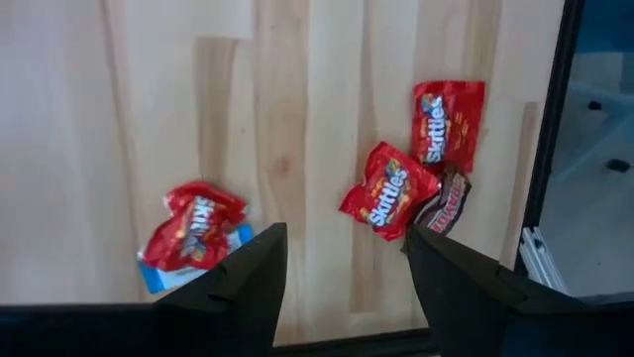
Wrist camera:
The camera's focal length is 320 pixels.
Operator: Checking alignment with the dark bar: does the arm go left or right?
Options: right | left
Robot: right
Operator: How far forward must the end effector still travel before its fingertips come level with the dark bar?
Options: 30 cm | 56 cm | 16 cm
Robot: 16 cm
